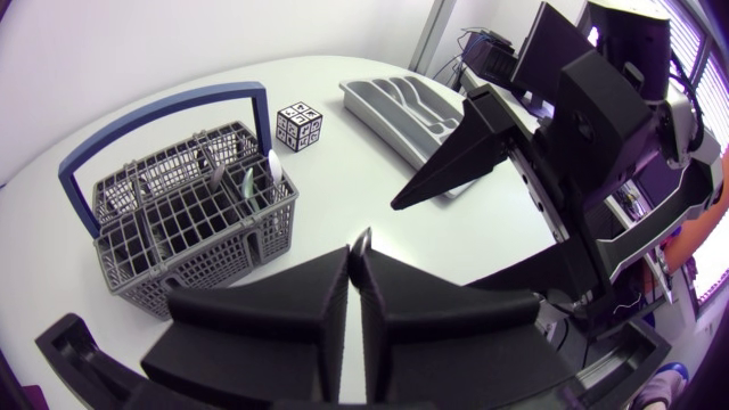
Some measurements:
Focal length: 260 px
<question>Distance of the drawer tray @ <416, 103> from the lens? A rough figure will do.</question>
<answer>Maybe 67 centimetres.</answer>
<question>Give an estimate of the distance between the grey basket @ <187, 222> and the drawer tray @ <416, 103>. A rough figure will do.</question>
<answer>That's roughly 62 centimetres.</answer>
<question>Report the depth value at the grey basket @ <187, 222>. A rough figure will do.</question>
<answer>Around 21 centimetres.</answer>
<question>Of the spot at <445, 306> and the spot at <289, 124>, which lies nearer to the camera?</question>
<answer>The spot at <445, 306> sits closer.</answer>
